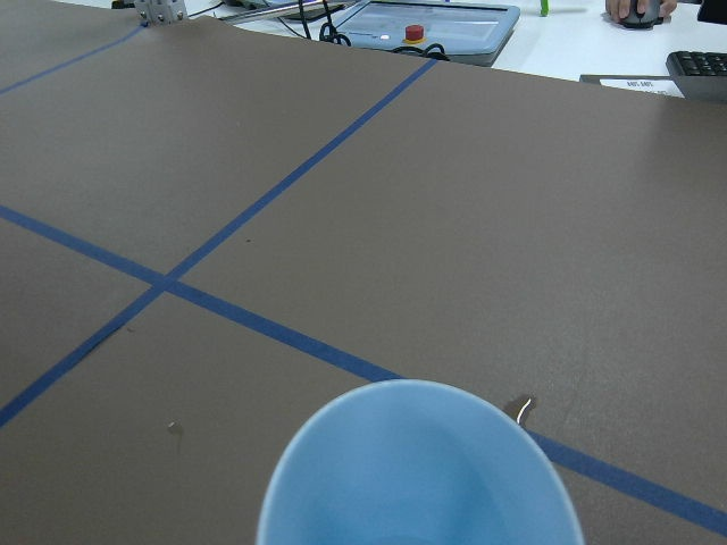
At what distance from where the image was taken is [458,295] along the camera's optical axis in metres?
0.308

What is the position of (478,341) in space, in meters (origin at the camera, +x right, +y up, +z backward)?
(0.062, -0.038, -0.282)

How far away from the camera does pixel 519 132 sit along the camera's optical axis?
44.7 cm

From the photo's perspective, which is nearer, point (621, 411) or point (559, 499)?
point (559, 499)

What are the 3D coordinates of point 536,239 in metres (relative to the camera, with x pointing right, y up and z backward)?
(0.113, 0.021, -0.343)

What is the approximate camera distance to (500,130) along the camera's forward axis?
45.0cm

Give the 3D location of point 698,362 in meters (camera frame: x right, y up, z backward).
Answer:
(0.169, -0.047, -0.265)

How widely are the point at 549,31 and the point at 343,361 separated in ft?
2.713

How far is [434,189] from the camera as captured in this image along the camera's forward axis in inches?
15.37

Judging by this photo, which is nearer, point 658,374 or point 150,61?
point 658,374

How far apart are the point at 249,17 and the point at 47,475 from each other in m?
0.929

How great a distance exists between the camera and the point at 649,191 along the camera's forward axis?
374 millimetres

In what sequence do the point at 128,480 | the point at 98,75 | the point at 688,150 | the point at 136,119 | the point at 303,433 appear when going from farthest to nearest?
the point at 98,75, the point at 136,119, the point at 688,150, the point at 128,480, the point at 303,433

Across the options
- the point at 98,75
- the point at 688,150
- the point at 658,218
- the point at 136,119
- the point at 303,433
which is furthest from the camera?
the point at 98,75

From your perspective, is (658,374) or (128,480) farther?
(658,374)

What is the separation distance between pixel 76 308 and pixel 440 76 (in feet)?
1.326

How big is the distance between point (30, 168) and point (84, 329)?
0.222 meters

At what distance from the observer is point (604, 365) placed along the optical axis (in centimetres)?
26.7

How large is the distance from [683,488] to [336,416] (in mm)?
159

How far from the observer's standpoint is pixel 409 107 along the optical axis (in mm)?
492

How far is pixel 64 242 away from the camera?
1.200ft

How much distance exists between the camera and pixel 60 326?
1.003 feet

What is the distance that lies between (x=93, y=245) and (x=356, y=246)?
182mm
